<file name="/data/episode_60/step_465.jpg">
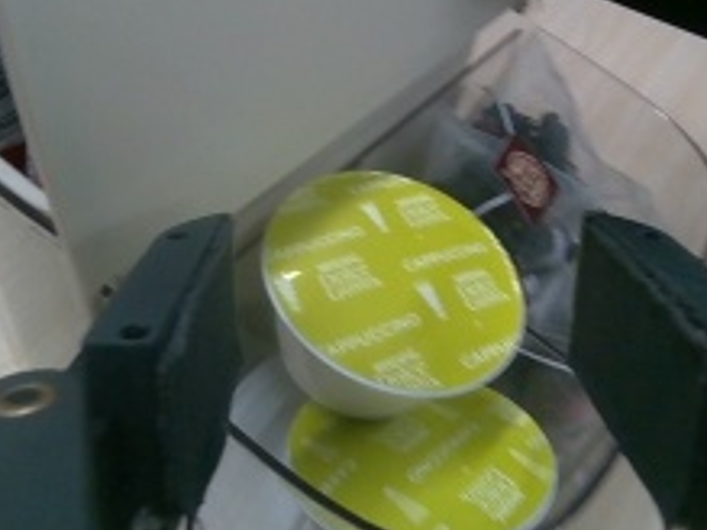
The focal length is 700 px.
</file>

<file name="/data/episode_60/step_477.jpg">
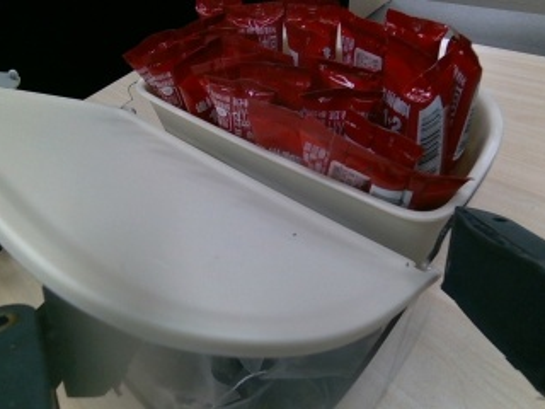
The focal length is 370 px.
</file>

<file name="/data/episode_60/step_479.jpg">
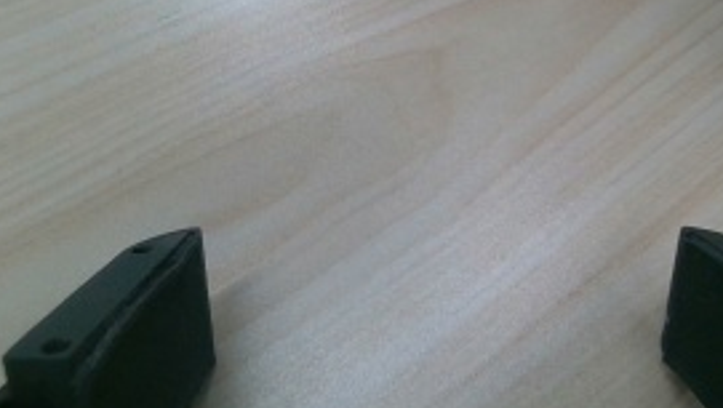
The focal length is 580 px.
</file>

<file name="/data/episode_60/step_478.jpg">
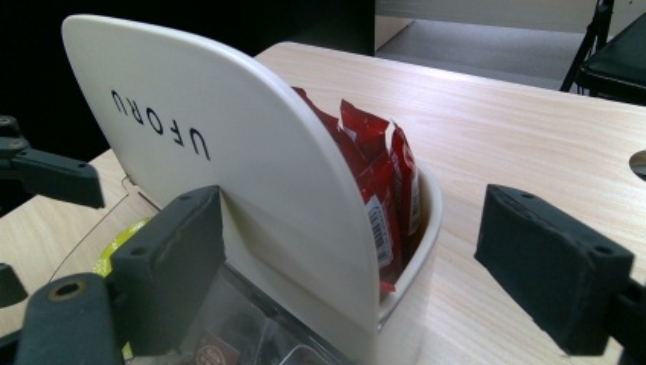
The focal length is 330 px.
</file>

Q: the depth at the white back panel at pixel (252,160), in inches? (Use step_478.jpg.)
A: ~3.1 inches
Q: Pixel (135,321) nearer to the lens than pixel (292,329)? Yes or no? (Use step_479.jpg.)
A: yes
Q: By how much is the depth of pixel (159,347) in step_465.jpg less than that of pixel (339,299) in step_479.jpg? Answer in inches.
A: 1.6 inches
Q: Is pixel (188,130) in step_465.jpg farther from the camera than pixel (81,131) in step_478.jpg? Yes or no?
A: no
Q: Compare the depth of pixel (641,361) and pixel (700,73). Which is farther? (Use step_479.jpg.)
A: pixel (700,73)
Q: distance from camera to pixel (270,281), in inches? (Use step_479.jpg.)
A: ~4.4 inches
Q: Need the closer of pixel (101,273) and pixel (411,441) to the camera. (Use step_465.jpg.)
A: pixel (101,273)
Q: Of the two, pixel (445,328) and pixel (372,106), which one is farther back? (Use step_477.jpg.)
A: pixel (445,328)
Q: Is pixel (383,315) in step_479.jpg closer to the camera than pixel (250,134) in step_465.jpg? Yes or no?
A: yes
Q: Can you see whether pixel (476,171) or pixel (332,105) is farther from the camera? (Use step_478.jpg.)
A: pixel (332,105)
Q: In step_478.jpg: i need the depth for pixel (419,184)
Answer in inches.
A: ~5.2 inches
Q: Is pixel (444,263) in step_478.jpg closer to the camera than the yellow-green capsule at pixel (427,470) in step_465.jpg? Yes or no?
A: no
